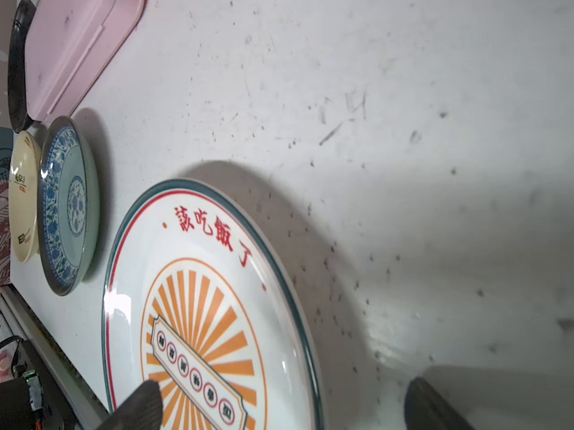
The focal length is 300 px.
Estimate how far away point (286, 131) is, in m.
0.128
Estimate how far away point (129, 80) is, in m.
0.223
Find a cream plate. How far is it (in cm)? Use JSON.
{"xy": [26, 202], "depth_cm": 41.0}
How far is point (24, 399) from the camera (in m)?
0.331
